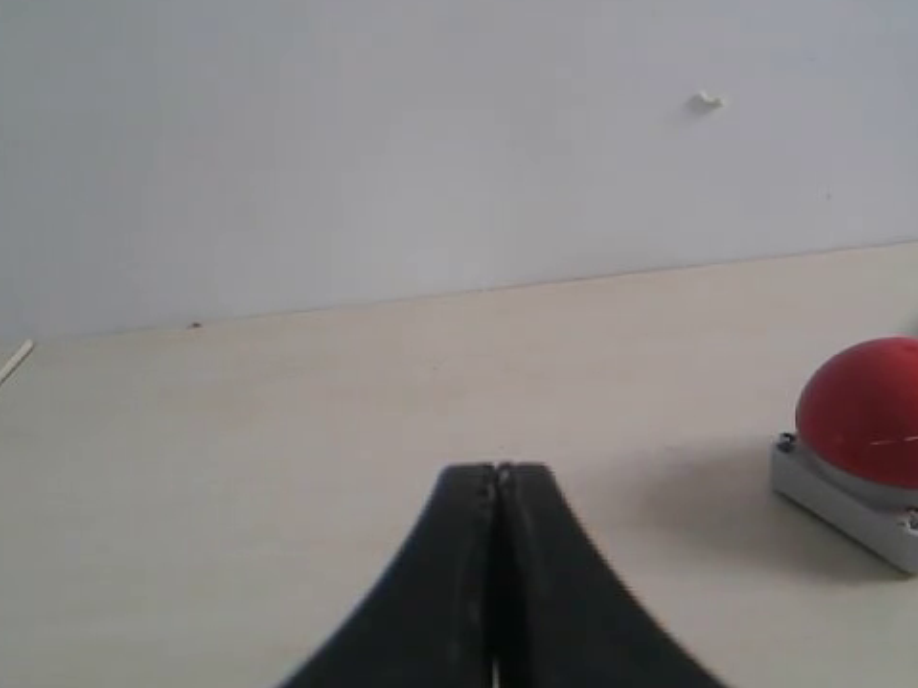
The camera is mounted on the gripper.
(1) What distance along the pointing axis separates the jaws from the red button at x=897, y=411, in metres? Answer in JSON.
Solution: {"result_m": 0.256}
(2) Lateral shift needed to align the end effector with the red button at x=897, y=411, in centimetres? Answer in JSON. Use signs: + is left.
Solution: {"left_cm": -17.0}
